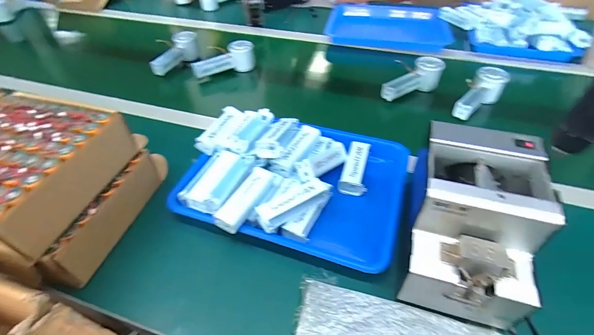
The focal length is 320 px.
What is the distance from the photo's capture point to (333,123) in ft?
4.212

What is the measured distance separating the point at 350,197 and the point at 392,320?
0.601 feet

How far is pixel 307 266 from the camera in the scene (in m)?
0.430

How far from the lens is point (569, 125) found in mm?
296

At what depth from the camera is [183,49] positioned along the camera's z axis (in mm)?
804

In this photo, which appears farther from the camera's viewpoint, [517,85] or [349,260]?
[517,85]

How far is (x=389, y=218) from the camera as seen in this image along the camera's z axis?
17.92 inches

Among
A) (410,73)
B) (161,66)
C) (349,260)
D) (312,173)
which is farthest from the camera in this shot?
(161,66)

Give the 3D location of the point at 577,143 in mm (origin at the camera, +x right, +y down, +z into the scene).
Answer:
(264, -23, 300)

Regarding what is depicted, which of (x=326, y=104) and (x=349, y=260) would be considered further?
(x=326, y=104)

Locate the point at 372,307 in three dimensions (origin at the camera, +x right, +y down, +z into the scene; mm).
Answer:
(92, 169, 389)

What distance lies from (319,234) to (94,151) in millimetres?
312

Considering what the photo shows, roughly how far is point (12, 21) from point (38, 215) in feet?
3.841

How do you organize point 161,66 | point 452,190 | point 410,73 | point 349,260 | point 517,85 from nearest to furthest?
point 452,190, point 349,260, point 410,73, point 161,66, point 517,85

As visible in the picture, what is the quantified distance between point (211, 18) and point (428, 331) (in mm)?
1122

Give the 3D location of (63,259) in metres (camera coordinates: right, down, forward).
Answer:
(-0.276, 0.109, 0.378)

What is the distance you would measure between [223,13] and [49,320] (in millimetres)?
1079

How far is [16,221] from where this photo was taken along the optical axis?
327 mm

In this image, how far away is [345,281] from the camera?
0.413 metres

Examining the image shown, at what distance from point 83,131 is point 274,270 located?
30.2cm

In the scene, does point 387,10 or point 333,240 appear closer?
point 333,240

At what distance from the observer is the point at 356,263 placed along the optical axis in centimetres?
41.5

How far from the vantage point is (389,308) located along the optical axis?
38.6 cm
